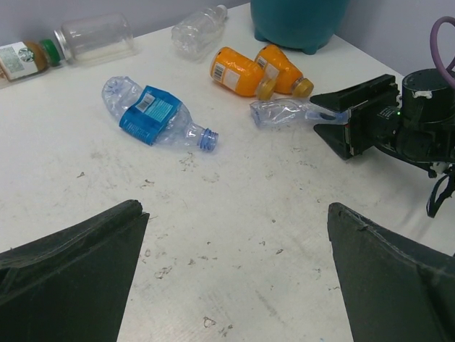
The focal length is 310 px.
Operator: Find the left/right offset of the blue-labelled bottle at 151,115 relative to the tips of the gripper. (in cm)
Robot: 14.7 cm left.
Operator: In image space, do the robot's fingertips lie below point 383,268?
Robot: No.
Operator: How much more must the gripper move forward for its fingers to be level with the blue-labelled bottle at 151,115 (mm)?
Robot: About 301 mm.
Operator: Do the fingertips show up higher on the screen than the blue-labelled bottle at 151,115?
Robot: No.
